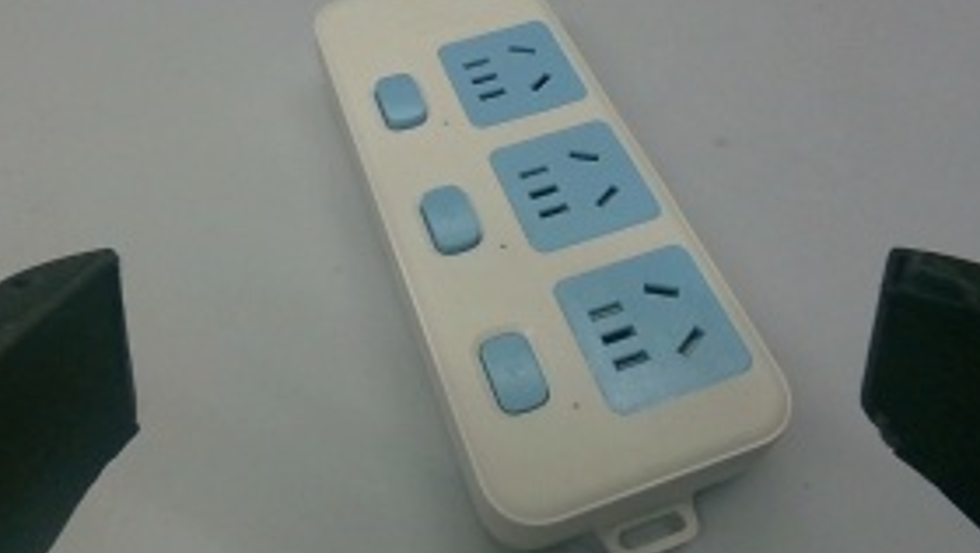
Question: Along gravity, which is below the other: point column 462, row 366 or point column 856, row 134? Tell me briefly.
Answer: It's point column 856, row 134.

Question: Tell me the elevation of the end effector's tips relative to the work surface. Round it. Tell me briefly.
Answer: The drop is 9 centimetres.

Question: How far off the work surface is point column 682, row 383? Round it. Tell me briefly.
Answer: It's 3 centimetres up.

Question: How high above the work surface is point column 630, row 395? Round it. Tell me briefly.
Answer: Its height is 3 centimetres.

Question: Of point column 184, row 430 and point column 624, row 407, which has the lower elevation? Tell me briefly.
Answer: It's point column 184, row 430.

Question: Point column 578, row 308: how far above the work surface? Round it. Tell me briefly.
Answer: It's 3 centimetres up.

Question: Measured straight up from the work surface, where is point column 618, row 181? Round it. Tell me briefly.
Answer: It's 3 centimetres up.

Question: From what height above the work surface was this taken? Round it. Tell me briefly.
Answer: The camera is at 19 centimetres.

